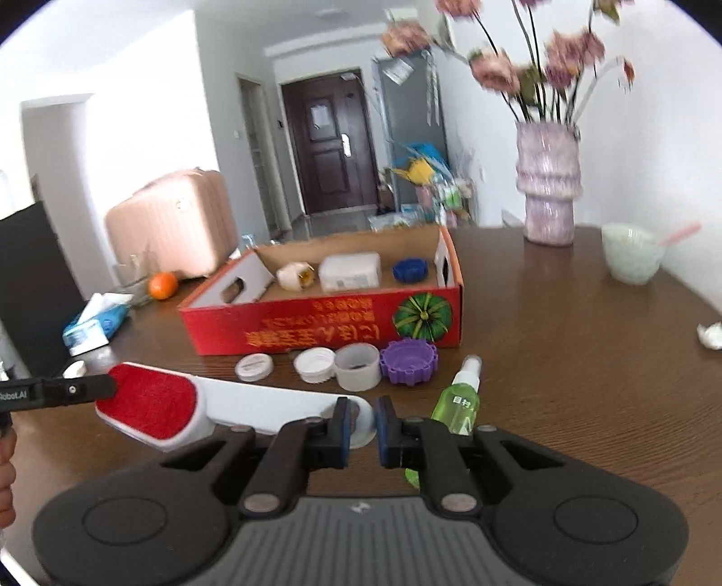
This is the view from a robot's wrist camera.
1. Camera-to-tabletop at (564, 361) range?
286 mm
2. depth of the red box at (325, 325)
339 mm
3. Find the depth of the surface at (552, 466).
67 mm
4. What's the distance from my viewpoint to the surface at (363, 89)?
3778 mm
